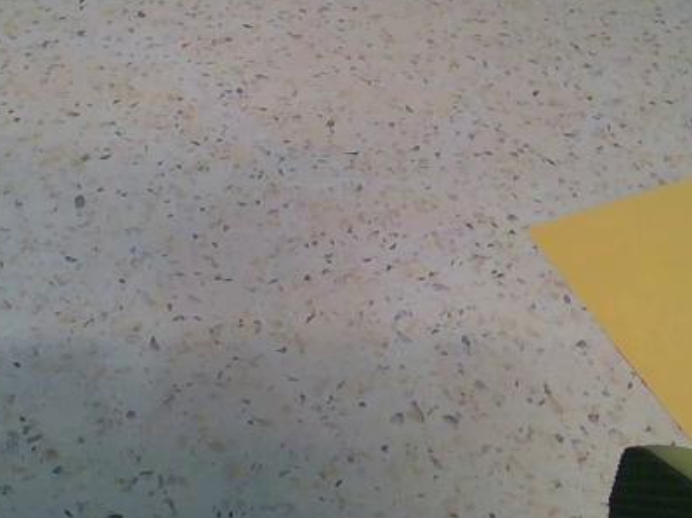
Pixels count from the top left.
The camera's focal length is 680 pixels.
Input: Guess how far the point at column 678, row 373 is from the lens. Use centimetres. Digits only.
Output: 21.2
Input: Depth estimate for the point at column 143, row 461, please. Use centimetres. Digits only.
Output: 16.4
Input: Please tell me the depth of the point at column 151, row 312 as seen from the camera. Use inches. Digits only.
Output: 7.4
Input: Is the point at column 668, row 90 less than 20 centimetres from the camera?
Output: No
